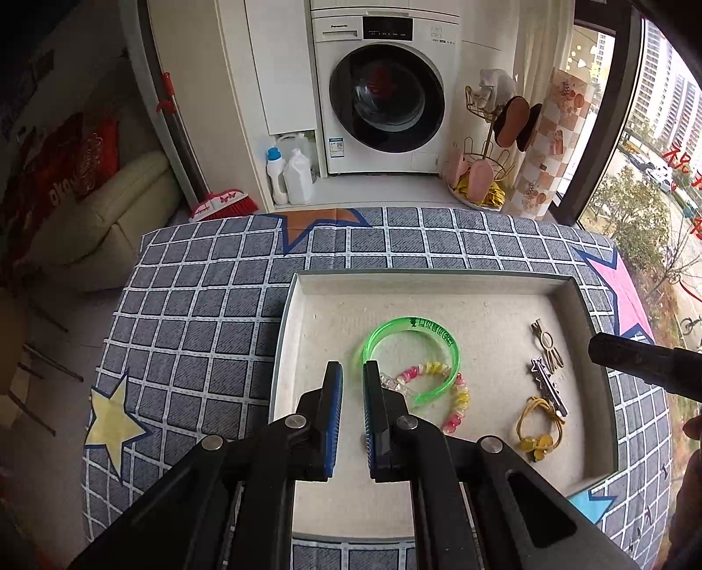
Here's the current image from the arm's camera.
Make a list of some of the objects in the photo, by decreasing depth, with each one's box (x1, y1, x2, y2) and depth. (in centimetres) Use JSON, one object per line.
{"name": "white plastic bottle", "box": [283, 148, 313, 205], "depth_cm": 107.7}
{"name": "white plastic bottle", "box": [266, 147, 289, 205], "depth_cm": 106.3}
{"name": "red broom", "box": [190, 189, 259, 222], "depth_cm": 97.1}
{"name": "shallow white box", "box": [270, 270, 619, 540], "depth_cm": 24.3}
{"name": "green bangle", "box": [362, 317, 461, 406], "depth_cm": 21.8}
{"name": "gold hair clip", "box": [531, 319, 564, 374], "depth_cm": 20.2}
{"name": "colorful beaded bracelet", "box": [380, 362, 469, 435], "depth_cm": 18.8}
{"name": "silver hair clip", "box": [531, 357, 568, 419], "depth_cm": 18.1}
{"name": "yellow hair tie", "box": [516, 396, 565, 462], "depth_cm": 15.8}

